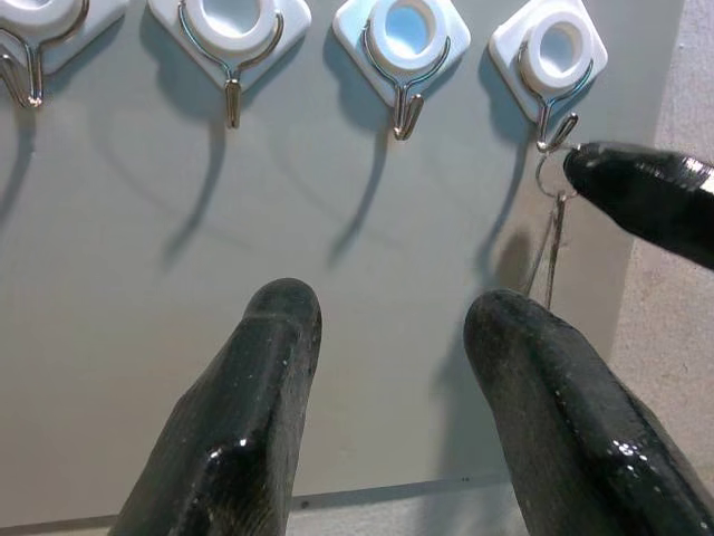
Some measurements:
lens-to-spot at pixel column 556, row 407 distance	6.3 centimeters
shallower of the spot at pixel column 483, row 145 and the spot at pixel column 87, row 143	The spot at pixel column 87, row 143
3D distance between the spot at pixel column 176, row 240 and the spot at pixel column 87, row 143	4.3 centimeters
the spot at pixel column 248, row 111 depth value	16.1 centimeters
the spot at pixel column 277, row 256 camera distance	17.6 centimeters
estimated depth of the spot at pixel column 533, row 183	19.3 centimeters
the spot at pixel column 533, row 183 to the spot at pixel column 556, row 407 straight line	14.8 centimeters
